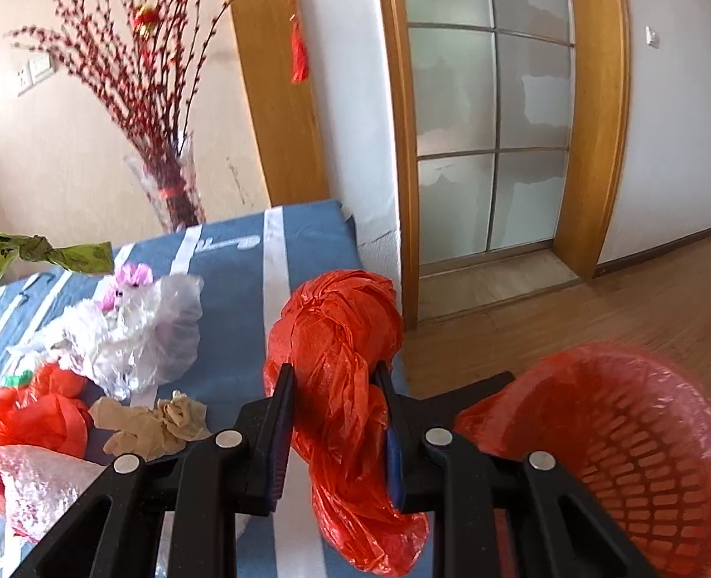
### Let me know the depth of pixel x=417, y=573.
5.5 in

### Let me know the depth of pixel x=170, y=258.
17.0 in

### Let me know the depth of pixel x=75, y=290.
15.7 in

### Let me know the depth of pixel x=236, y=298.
13.6 in

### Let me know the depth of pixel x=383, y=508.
3.6 in

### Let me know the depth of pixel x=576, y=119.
45.1 in

